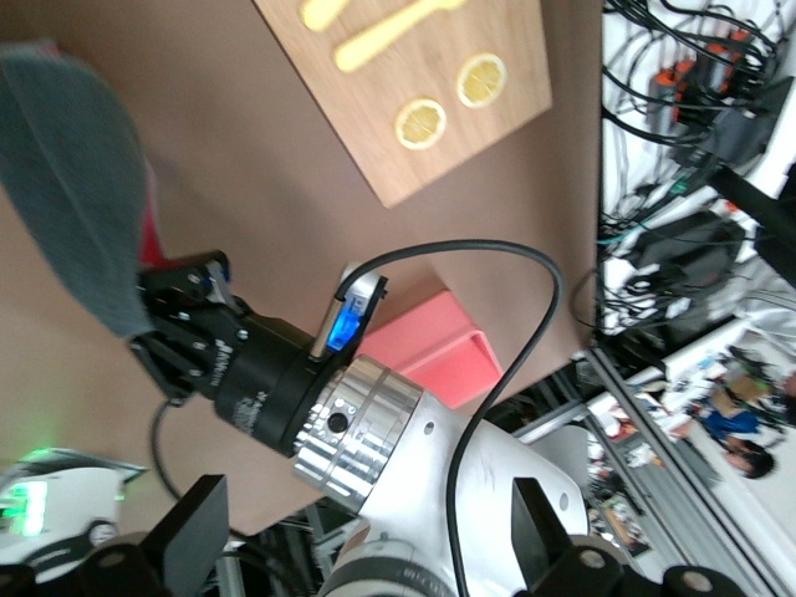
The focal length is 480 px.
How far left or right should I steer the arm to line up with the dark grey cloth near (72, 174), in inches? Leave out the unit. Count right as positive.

-7.5

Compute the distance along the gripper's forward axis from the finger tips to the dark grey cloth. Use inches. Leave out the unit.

5.4

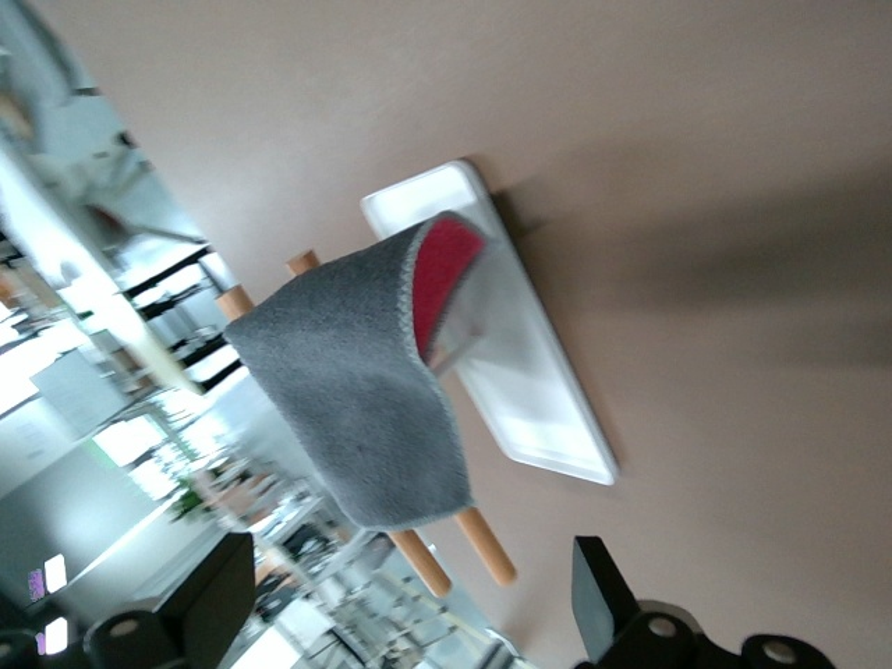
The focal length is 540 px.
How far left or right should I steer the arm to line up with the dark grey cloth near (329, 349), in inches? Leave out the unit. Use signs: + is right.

-1.7

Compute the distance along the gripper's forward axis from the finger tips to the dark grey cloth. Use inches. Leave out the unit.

3.3

